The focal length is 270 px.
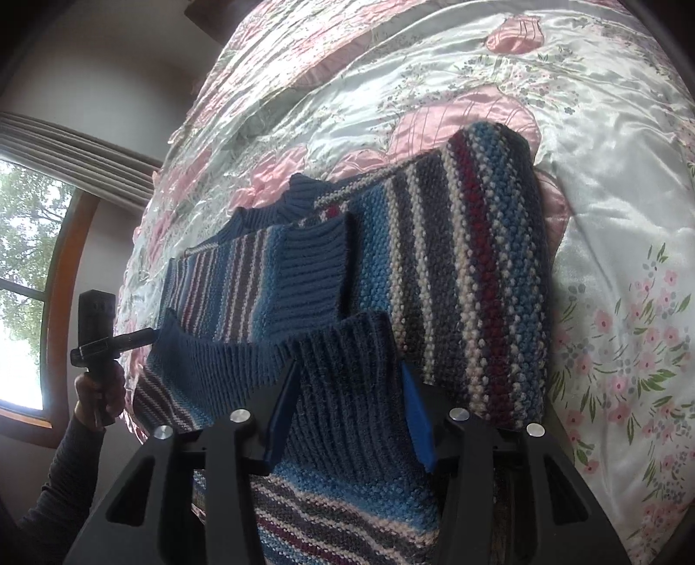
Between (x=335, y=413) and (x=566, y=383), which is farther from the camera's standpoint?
(x=335, y=413)

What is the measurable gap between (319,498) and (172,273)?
42.7 cm

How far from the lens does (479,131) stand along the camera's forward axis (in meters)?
0.099

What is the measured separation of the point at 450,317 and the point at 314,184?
18.0 cm

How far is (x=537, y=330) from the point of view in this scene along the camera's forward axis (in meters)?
0.079

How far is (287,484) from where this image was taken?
0.483 feet

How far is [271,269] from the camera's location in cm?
21.4

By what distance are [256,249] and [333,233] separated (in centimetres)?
9.9

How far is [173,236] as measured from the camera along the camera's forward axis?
492 mm

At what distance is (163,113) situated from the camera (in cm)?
114.5

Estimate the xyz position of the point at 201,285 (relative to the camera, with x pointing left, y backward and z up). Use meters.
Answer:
(0.185, -0.305, 0.014)

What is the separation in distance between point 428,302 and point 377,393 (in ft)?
0.155

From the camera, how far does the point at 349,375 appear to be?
0.123m

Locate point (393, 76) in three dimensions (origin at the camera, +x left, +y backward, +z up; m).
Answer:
(-0.050, -0.211, 0.236)

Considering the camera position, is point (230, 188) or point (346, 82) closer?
point (346, 82)

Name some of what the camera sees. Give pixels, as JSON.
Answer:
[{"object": "curtained window", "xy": [25, 243]}]

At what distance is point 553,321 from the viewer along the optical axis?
0.308 feet

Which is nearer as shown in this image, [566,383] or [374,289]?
[566,383]
